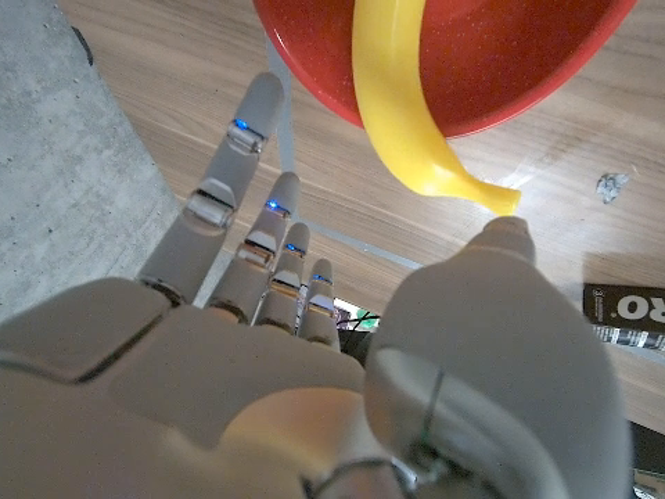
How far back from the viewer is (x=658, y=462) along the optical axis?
26.74 inches

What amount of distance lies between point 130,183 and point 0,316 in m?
0.20

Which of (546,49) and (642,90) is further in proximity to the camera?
(642,90)

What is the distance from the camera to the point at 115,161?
40.6 cm

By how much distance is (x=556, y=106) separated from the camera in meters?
0.20

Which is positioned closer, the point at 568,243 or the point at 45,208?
the point at 568,243

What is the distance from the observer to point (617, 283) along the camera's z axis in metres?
0.31

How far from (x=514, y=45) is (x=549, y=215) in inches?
6.36

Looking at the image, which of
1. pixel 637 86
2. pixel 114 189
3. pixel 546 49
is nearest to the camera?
pixel 546 49

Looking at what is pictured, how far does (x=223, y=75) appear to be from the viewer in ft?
0.92

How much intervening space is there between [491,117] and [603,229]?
0.605 feet

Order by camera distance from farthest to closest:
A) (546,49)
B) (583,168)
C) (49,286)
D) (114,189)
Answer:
1. (114,189)
2. (49,286)
3. (583,168)
4. (546,49)

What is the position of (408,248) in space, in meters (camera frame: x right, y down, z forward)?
(0.098, 0.000, 0.399)

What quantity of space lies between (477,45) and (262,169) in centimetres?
25.9

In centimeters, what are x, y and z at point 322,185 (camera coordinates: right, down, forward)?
(-1.2, -6.9, 35.7)

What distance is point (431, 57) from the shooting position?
189mm

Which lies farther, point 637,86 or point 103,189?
point 103,189

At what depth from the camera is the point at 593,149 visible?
0.698 ft

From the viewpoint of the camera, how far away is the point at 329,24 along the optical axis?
18.7 cm

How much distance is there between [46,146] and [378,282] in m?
0.45

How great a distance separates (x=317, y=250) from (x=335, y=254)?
0.03 metres

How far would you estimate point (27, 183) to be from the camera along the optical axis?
313 millimetres

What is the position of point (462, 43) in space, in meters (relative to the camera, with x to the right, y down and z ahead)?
(0.075, -0.110, 0.182)
